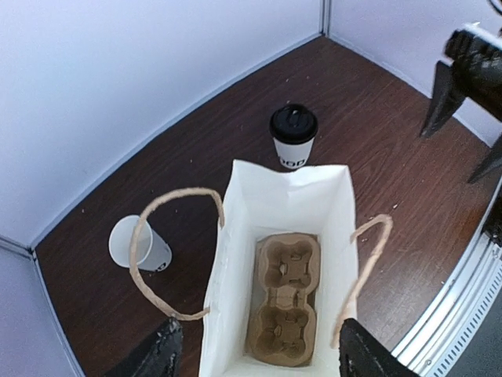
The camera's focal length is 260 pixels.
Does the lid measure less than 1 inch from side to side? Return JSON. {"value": false}
